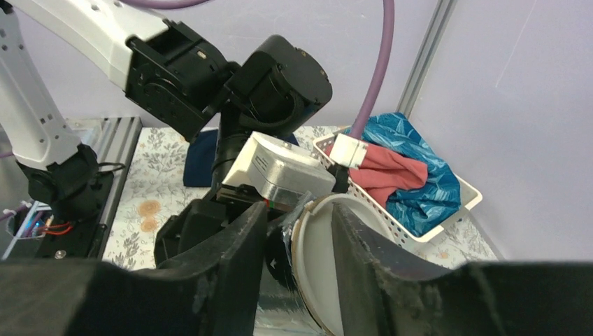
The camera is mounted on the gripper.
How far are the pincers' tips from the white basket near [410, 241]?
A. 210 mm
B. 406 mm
B
